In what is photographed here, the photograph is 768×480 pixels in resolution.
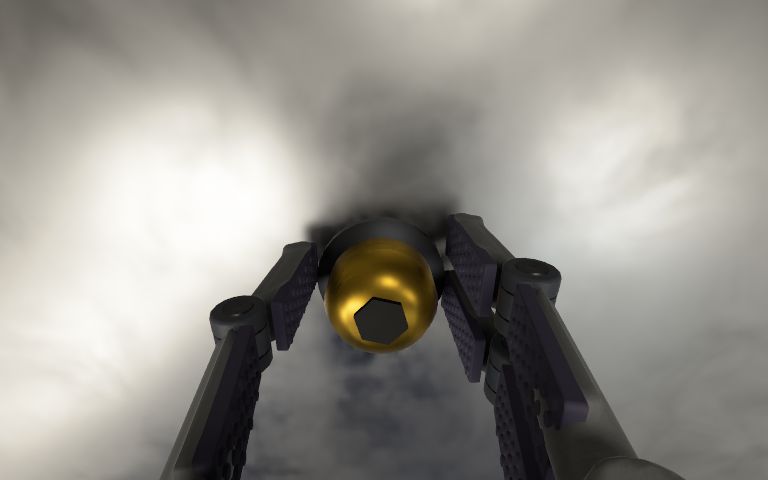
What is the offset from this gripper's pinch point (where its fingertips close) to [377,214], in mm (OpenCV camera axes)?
(-2, -27, 17)

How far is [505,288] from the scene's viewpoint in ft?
0.293

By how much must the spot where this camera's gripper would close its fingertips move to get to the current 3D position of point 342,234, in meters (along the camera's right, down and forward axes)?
(-0.016, -0.018, 0.006)

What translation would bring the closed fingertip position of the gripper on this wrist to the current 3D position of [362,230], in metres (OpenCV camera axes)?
(-0.008, -0.020, 0.005)

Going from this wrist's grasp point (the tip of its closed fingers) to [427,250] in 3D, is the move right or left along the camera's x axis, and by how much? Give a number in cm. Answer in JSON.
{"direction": "right", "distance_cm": 1.9}

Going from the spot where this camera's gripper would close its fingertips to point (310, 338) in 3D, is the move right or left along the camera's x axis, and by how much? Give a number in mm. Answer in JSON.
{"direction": "left", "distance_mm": 37}

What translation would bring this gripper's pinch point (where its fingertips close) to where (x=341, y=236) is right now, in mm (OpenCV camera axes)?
(-16, -17, 7)

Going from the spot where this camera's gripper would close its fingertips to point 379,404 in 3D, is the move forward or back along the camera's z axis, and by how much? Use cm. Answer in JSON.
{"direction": "forward", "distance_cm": 6.0}

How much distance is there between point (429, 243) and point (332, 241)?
40 mm

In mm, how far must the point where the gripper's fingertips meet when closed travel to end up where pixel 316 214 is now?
43

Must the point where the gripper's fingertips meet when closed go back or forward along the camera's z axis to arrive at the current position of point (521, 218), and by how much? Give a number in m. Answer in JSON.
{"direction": "forward", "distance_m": 0.019}

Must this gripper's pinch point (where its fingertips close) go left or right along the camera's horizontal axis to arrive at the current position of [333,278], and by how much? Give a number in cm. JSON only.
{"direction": "left", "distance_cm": 1.8}

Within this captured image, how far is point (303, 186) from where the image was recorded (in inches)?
5.59

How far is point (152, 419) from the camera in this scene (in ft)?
0.634

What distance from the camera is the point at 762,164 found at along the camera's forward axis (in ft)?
0.459

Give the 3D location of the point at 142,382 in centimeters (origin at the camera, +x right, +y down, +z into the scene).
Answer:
(-13.4, 7.9, 18.3)

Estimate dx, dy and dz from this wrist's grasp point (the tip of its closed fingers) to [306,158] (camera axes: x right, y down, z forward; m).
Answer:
(-0.031, -0.050, 0.008)

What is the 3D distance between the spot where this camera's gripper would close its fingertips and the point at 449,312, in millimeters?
32
